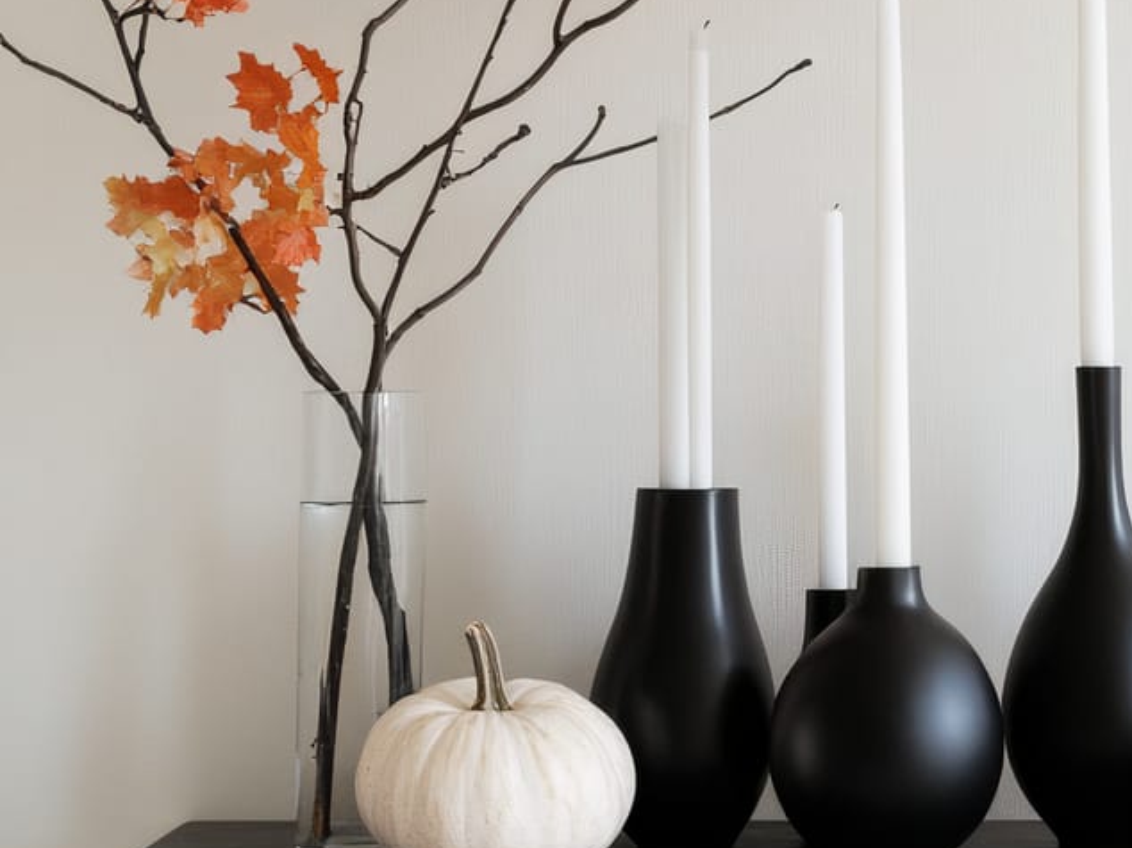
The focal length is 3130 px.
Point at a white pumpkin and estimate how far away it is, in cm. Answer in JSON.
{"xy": [493, 777], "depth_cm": 129.3}
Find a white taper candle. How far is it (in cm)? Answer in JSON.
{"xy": [891, 295], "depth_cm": 137.7}
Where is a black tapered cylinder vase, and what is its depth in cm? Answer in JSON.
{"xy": [1106, 670], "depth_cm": 135.5}
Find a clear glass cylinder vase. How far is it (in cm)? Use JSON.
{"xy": [352, 597], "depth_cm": 139.7}
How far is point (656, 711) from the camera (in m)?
1.368
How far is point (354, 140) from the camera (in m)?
1.448
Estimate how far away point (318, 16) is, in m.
1.509
